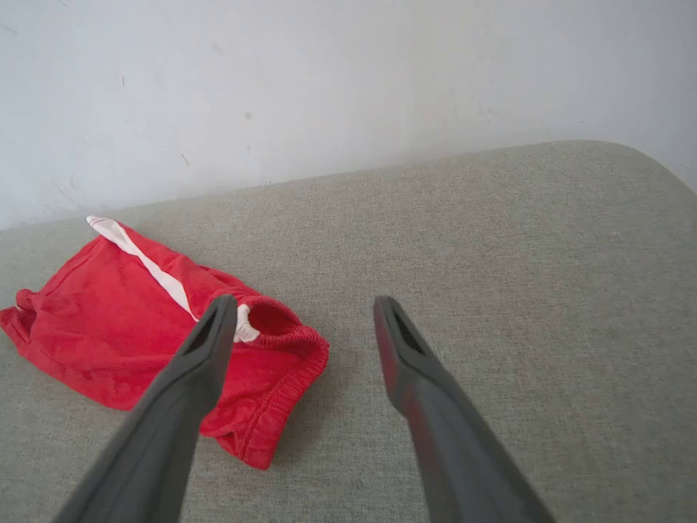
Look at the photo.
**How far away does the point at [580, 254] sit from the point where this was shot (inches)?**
11.2 inches

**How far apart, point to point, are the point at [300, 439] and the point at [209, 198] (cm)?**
33.5 centimetres

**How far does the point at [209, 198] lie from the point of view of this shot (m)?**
0.445 metres

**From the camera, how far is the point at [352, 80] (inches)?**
17.8 inches

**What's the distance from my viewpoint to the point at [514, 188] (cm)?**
35.2 centimetres

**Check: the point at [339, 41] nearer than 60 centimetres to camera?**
yes

